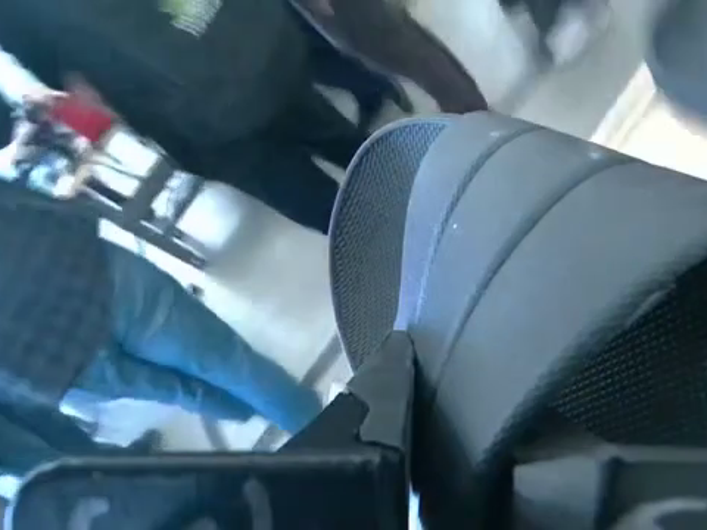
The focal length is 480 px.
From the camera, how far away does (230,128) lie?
0.881 meters

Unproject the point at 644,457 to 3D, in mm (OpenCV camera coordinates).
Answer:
(22, 14, 34)

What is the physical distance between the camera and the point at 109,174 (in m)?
2.582

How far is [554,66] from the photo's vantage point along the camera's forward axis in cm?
174.9

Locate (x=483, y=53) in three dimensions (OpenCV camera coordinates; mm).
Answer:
(575, -931, 2078)

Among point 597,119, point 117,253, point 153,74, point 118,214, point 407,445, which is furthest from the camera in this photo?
point 118,214

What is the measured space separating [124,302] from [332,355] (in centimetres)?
95.9

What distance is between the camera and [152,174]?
267.9 cm

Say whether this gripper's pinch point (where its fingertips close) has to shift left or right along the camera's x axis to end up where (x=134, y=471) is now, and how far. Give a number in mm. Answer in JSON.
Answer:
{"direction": "left", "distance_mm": 31}

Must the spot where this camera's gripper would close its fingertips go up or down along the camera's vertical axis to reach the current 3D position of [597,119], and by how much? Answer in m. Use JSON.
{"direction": "up", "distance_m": 0.490}

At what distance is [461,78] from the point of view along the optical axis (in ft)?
5.293

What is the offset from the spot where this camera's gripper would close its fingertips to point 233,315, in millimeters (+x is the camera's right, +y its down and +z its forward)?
(-630, 242, 2372)

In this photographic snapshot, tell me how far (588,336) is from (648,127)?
16.64 inches

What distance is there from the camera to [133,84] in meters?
0.837

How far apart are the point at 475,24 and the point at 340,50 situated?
113.4cm

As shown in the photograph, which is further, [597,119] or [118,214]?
[118,214]

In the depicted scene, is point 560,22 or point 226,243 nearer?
point 560,22

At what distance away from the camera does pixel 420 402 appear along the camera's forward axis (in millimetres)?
91

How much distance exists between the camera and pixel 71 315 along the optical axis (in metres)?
0.932

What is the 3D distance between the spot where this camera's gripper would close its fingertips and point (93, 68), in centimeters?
92.7

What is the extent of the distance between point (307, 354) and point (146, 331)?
0.959 m

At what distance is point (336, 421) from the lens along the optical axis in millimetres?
65

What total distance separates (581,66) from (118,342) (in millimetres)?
1699

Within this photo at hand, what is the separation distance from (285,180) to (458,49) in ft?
4.933

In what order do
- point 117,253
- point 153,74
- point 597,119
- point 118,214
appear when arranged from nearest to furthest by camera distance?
1. point 153,74
2. point 117,253
3. point 597,119
4. point 118,214

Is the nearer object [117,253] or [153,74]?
[153,74]

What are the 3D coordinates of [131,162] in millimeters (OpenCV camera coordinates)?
(-1192, -551, 2613)
